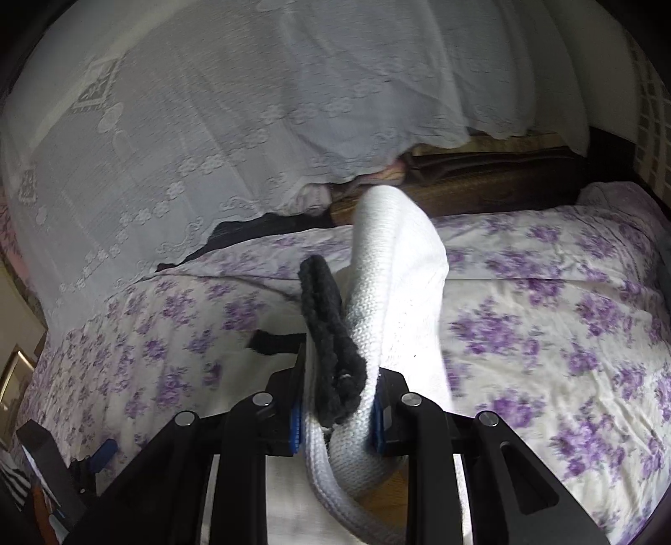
point (x=331, y=66) camera distance (inches) = 12.9
larger camera distance point (x=474, y=411) or point (x=358, y=424) = point (x=474, y=411)
point (x=381, y=137) depth value (inches) = 16.0
point (x=175, y=372) z distance from camera (inches) = 11.4
point (x=381, y=137) → point (x=331, y=66) length (inches) = 6.5
